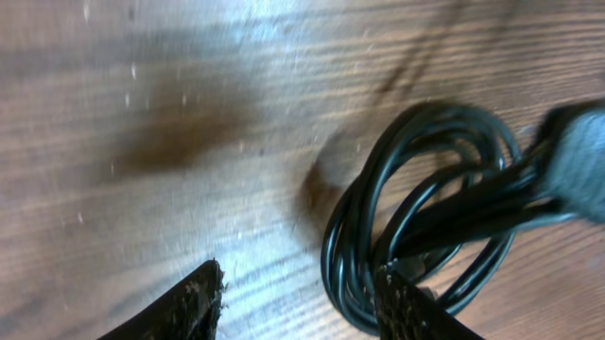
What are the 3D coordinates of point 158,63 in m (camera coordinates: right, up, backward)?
(-0.054, 0.040, -0.114)

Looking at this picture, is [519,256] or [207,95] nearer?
[207,95]

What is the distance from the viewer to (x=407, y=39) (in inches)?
5.41

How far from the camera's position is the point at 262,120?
0.13 m

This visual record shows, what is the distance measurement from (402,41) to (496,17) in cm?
5.2

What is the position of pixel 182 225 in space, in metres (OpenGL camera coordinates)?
(-0.052, -0.024, -0.133)

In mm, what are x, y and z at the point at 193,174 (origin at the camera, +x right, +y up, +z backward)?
(-46, -2, -128)

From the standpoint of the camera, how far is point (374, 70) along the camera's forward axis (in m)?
0.14

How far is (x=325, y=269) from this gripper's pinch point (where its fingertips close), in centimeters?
4.0

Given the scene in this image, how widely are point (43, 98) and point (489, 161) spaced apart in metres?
0.19

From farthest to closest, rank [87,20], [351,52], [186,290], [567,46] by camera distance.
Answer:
1. [567,46]
2. [351,52]
3. [87,20]
4. [186,290]

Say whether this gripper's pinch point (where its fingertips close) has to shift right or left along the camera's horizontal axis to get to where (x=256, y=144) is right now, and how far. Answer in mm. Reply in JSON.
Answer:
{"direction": "left", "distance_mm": 19}

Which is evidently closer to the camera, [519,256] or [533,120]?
[533,120]

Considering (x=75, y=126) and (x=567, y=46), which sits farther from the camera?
(x=567, y=46)

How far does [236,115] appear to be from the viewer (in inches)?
4.99

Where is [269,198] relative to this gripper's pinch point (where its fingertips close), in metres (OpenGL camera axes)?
(-0.014, 0.021, -0.045)

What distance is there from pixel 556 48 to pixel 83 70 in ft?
0.72

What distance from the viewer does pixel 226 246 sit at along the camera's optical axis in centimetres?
14.1

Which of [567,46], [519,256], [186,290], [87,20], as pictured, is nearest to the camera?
[186,290]

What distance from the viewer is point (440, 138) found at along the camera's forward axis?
0.15m

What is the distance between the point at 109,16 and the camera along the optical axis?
0.11m

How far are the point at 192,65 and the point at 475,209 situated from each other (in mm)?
109

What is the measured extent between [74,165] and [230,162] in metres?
0.06

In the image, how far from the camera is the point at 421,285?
18.0 centimetres

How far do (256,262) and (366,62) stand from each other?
0.10 meters

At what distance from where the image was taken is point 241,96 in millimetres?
125

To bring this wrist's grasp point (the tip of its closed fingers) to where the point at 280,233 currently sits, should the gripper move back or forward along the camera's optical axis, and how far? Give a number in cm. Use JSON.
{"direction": "forward", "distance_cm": 5.1}
